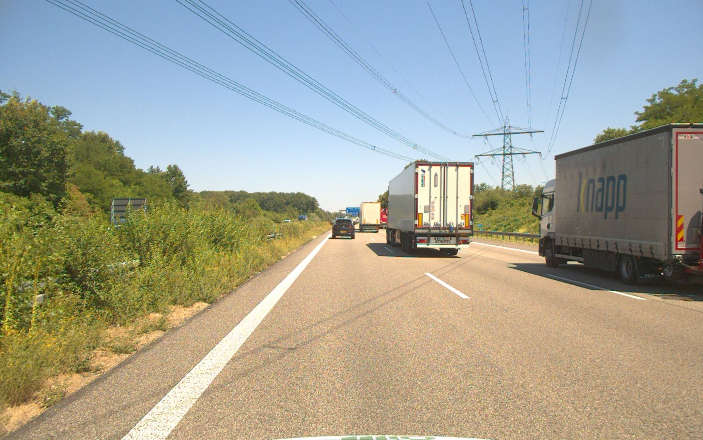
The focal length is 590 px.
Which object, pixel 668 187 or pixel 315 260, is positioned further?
pixel 315 260

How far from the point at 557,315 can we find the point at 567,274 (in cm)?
845

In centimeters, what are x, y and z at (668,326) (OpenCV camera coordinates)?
(467, 157, 889)

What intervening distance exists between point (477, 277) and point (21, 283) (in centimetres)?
1273

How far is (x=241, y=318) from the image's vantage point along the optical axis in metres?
9.25

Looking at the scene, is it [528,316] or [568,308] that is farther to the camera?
[568,308]

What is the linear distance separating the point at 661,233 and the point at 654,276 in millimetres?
1140

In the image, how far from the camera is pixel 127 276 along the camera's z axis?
29.3 feet

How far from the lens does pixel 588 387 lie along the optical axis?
551 centimetres

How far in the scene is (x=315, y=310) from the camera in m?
10.2

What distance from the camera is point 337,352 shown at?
22.5 ft

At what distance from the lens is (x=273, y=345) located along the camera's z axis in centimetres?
727

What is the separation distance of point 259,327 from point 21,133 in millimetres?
51699

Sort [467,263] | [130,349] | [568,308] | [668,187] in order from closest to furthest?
[130,349] → [568,308] → [668,187] → [467,263]

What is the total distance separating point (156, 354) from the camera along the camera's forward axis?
22.3 ft

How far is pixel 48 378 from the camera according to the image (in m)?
5.07

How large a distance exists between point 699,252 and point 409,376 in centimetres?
926

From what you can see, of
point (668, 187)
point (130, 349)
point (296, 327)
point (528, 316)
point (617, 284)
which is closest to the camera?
point (130, 349)

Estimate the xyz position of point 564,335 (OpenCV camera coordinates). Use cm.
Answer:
(282, 154, 804)

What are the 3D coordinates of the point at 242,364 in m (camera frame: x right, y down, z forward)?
(-1.20, 1.48, 6.19)

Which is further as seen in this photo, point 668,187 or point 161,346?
point 668,187

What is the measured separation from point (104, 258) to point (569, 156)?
49.7 ft

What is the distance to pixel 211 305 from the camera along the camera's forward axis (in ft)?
34.9
